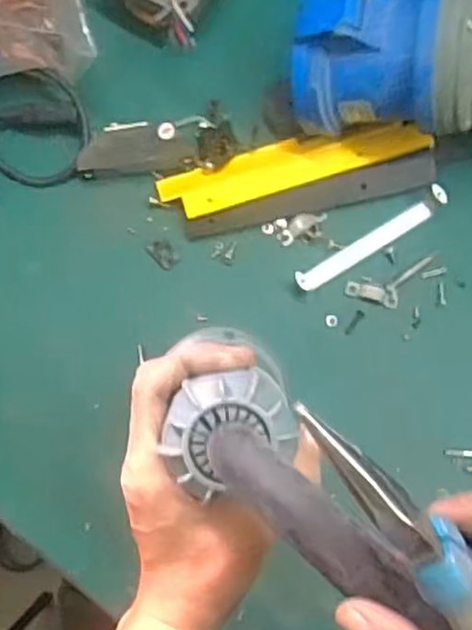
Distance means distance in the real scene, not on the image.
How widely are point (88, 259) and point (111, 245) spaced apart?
0.069 ft

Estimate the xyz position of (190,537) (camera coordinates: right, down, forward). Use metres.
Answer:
(-0.022, 0.106, 0.304)

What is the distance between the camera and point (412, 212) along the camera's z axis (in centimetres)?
55.2

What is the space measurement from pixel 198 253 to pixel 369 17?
0.190 metres

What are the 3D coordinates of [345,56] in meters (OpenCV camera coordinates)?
(0.068, -0.161, 0.478)

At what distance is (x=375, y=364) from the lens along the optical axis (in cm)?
53.9

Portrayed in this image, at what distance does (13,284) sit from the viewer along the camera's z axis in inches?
21.11

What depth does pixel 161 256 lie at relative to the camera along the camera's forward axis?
542 mm

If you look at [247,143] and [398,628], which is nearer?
[398,628]

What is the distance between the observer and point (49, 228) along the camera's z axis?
54.2 centimetres

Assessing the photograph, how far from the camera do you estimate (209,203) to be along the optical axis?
534mm

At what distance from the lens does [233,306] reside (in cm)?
54.1

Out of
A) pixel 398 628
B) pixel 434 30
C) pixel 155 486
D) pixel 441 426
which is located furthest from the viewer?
pixel 441 426

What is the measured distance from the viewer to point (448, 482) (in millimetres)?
515

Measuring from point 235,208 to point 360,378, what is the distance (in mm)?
166

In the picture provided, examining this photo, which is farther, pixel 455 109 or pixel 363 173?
pixel 363 173

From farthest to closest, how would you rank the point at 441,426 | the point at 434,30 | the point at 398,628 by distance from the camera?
the point at 441,426
the point at 434,30
the point at 398,628

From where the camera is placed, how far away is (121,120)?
0.563 m

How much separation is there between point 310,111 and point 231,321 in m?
0.158

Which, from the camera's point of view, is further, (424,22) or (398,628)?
(424,22)

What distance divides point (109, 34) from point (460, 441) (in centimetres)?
42.1

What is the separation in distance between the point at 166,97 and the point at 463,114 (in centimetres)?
22.9

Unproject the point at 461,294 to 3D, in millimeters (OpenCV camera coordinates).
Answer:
(171, -11, 541)
